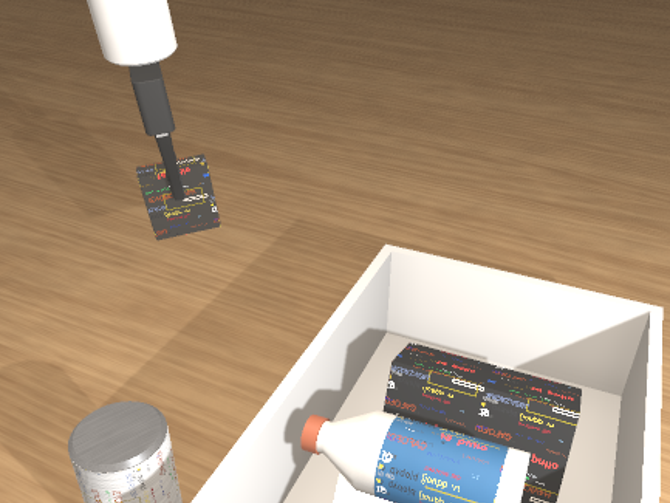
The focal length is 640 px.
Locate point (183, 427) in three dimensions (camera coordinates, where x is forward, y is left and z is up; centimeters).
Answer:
(65.8, 15.4, -18.0)

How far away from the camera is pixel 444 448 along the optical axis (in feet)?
1.53

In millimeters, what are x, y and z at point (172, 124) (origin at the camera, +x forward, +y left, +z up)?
(633, 156, 122)

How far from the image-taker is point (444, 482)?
455mm

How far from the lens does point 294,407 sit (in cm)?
55.1

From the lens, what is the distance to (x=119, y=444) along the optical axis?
497 millimetres

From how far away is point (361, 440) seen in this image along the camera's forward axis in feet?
1.59

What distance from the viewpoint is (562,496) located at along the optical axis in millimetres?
580

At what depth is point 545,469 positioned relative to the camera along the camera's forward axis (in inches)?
20.97

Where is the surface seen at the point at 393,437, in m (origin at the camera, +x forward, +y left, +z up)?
(0.480, -0.044, -0.140)

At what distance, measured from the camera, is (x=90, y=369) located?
2.411ft

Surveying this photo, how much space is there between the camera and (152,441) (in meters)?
0.50
